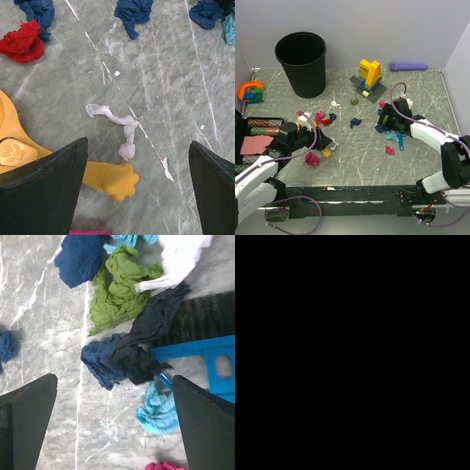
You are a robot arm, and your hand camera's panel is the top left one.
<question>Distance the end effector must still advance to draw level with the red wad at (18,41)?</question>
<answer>About 3.5 inches, forward only.</answer>
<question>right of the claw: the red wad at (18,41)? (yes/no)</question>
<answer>no</answer>
